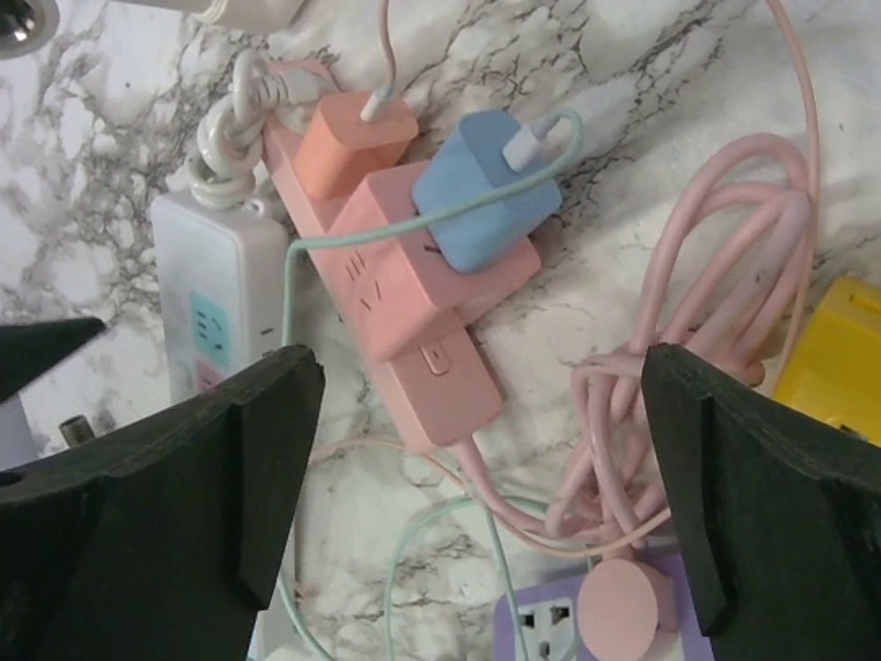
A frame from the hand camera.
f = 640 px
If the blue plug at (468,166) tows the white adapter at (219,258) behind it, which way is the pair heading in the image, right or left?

right

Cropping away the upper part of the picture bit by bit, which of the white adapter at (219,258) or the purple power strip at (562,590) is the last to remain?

the purple power strip

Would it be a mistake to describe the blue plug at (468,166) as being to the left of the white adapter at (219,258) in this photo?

yes

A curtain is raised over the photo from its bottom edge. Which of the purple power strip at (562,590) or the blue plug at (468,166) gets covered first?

the purple power strip

